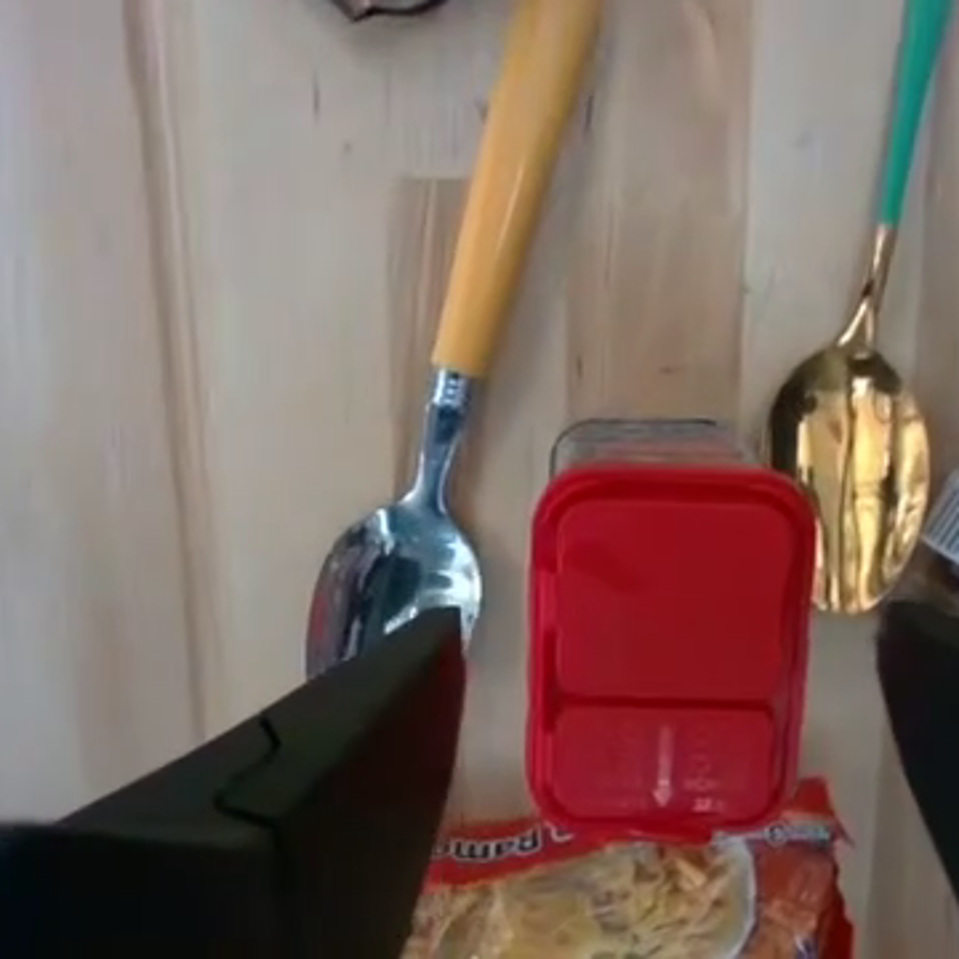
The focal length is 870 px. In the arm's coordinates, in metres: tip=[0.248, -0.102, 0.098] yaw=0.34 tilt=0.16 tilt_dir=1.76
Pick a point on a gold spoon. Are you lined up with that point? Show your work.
Gold spoon: pixel (851, 438)
Spot straight below the gripper: (654, 568)
Error right in the image ≈ 0.050 m
Error up in the image ≈ 0.013 m
Image right, in the arm's axes = (cos(yaw), sin(yaw)) = (cos(0.34), sin(0.34)) = (0.943, 0.333)
Image up, in the arm's axes = (-sin(yaw), cos(yaw)) = (-0.333, 0.943)
Move = error right · image right + error up · image up = 0.050 · (0.943, 0.333) + 0.013 · (-0.333, 0.943) = (0.043, 0.029) m
New position = tip + move = (0.248, -0.102) + (0.043, 0.029) = (0.291, -0.073) m
Length of the move = √(0.043² + 0.029²) = 0.052 m
Lined up (within 0.02 m)? 0.052 ≥ 0.02, so no
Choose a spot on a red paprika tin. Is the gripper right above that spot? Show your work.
Red paprika tin: pixel (672, 648)
Spot straight below the gripper: (654, 568)
Error right in the image ≈ 0.003 m
Error up in the image ≈ -0.014 m
Image right, in the arm's axes = (cos(yaw), sin(yaw)) = (cos(0.34), sin(0.34)) = (0.943, 0.333)
Image up, in the arm's axes = (-sin(yaw), cos(yaw)) = (-0.333, 0.943)
Move = error right · image right + error up · image up = 0.003 · (0.943, 0.333) + (-0.014) · (-0.333, 0.943) = (0.007, -0.012) m
New position = tip + move = (0.248, -0.102) + (0.007, -0.012) = (0.255, -0.114) m
Length of the move = √(0.007² + (-0.012)²) = 0.014 m
Lined up (within 0.02 m)? 0.014 < 0.02, so yes
